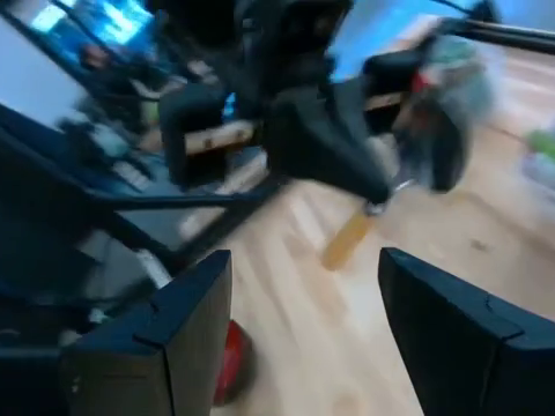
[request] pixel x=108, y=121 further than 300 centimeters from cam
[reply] No
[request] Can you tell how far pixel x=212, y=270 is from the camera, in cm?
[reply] Approximately 8.8 centimeters
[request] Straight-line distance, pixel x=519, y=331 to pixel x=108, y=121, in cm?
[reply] Approximately 222.7 centimeters
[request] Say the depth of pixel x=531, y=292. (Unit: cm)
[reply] Approximately 37.1 centimeters
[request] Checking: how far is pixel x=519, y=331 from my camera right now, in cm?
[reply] Approximately 6.1 centimeters
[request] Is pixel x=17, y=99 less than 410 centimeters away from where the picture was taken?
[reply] Yes
